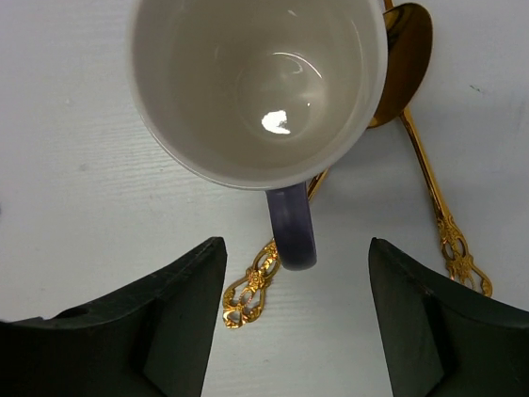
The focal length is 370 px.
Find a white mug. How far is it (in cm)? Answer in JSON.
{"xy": [256, 72], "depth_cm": 20.7}
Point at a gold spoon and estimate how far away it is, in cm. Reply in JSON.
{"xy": [407, 63], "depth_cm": 18.3}
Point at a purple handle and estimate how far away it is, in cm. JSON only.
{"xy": [291, 228], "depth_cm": 13.4}
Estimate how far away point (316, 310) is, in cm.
22.7
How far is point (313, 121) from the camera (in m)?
0.214
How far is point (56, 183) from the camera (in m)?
0.223
